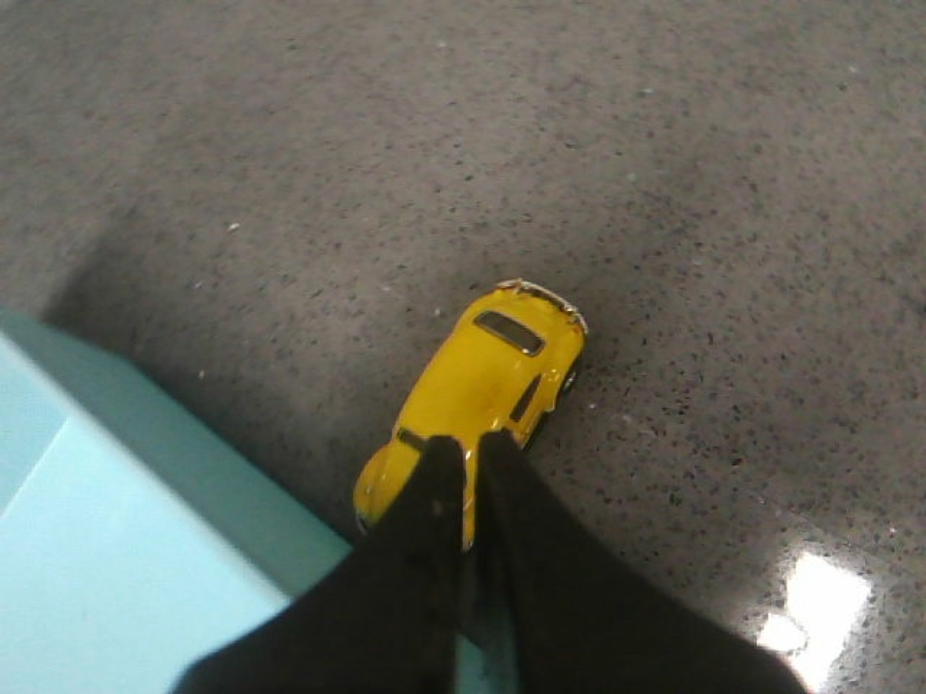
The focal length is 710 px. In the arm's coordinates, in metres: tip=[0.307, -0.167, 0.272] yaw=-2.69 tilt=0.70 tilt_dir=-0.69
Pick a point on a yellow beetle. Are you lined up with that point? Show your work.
Yellow beetle: at (502, 369)
Going straight down, the gripper lands at: (587, 521)
Gap right in the picture ≈ -0.023 m
Gap up in the picture ≈ 0.050 m
Picture right, in the arm's axes = (cos(yaw), sin(yaw)) = (cos(-2.69), sin(-2.69)) = (-0.900, -0.436)
Picture up, in the arm's axes = (-sin(yaw), cos(yaw)) = (0.436, -0.900)
Move = gap right · picture right + gap up · picture up = -0.023 · (-0.900, -0.436) + 0.050 · (0.436, -0.900) = (0.042, -0.035) m
Goal = tip + move = (0.307, -0.167) + (0.042, -0.035) = (0.349, -0.202) m
Length of the move = √(0.042² + (-0.035)²) = 0.055 m
Lined up (within 0.02 m)? 0.055 ≥ 0.02, so no
